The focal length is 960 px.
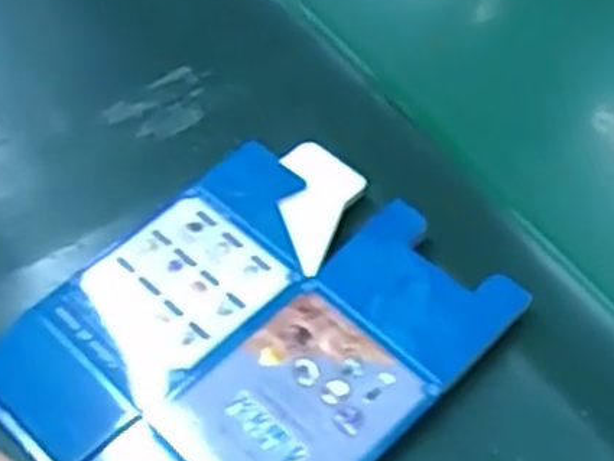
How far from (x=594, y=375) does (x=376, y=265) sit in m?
0.10

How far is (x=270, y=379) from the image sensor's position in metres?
0.39

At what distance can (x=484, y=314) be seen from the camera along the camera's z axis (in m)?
0.40

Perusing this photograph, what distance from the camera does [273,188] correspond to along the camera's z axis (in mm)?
453

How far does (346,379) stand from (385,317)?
3.3cm

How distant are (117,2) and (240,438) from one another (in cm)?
36.5

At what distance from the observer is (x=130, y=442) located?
15.03 inches

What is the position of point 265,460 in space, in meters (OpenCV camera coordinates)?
(-0.016, 0.089, 0.374)

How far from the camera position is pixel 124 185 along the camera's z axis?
487 millimetres

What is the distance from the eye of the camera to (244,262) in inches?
16.90

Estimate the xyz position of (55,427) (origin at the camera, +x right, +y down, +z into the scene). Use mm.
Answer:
(-100, 79, 395)

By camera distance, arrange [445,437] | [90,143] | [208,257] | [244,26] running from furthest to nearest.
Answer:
1. [244,26]
2. [90,143]
3. [208,257]
4. [445,437]

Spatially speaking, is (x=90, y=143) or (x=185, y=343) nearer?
(x=185, y=343)

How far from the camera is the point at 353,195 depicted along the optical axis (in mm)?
446

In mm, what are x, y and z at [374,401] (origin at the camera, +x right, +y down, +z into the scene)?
(28, 69, 382)

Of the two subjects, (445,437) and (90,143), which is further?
(90,143)

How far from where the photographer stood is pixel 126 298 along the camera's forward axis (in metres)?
0.43

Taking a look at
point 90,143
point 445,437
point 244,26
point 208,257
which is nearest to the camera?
point 445,437

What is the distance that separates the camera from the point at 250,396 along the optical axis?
15.35 inches

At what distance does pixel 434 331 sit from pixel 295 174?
0.11 meters

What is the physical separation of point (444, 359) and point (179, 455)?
11.3 cm

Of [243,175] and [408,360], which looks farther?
[243,175]

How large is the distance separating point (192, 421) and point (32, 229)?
0.15m
